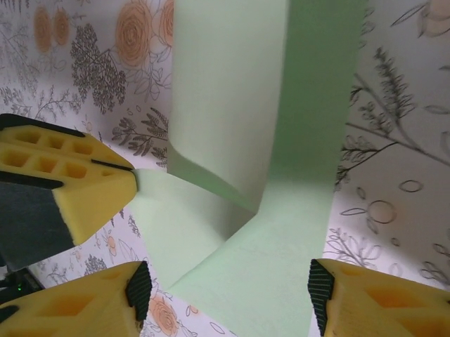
Input: do i go right to grab the line-drawn rose located at x=133, y=28? Answer in JSON.
Output: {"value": false}
Input: How much more must the gripper move forward for its fingers to be level with the line-drawn rose located at x=133, y=28 in meters? Answer in JSON.
Output: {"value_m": 0.126}
